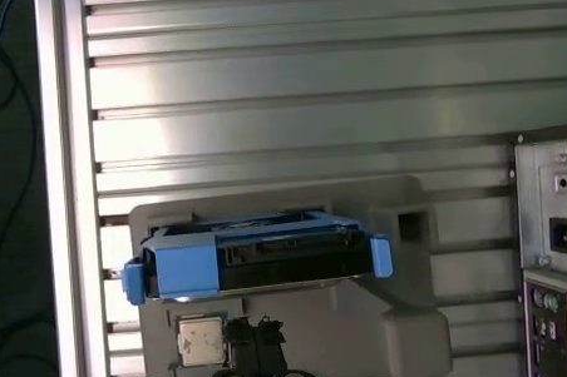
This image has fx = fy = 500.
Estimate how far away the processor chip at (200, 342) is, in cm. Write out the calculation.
Physical size: about 3.3 cm
Edge pixels: (199, 318), (201, 365)
Size in pixels = sqrt((201 - 199)^2 + (365 - 318)^2) = 47 px
Depth = focal length * physical size / size in pixels = 500 * 3.3 / 47 = 35.1 cm
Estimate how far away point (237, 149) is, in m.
0.372
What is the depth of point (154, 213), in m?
0.364
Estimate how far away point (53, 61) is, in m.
0.369
